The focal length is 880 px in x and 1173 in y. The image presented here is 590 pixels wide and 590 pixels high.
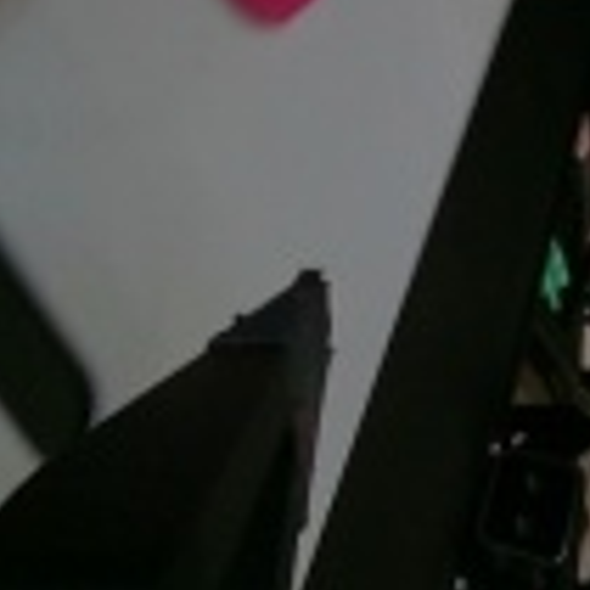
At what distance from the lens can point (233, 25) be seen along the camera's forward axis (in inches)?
12.21

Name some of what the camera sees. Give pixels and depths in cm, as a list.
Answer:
- white cutting board (126, 115): 27.4 cm

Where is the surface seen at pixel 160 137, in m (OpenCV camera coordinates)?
(-0.042, -0.037, 0.284)

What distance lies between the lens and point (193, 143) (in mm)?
295

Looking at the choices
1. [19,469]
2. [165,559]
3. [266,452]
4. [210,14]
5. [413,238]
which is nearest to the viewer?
[165,559]

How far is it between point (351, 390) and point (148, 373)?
0.346ft

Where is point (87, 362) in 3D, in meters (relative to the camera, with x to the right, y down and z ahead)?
(-0.057, 0.013, 0.262)

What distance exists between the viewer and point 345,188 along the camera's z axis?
36.0cm

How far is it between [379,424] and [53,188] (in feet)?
0.56

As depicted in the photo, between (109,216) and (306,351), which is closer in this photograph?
(306,351)

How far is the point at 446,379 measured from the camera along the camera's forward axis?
423 millimetres

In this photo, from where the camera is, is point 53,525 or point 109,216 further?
point 109,216

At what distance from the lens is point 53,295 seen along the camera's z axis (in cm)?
25.4

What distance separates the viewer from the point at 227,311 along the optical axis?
1.007 ft

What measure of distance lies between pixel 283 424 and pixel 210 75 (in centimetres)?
19.5

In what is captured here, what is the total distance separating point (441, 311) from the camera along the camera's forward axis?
41.9 centimetres

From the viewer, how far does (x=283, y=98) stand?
330 millimetres

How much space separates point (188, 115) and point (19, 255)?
7.0 cm
